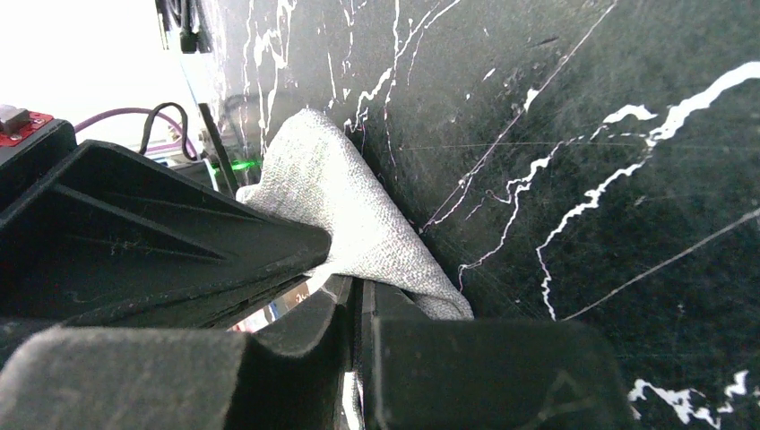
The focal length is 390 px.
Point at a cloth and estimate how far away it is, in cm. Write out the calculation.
Pixel: (320, 190)
Opposite edges: (317, 278), (394, 205)
Apparent size = sqrt((394 - 317)^2 + (278 - 205)^2) = 106 px
Physical size ≈ 3.7 cm
Distance = focal length * physical size / apparent size = 390 * 3.7 / 106 = 13.6 cm
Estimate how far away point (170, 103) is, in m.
0.436
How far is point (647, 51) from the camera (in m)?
0.060
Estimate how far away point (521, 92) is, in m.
0.082
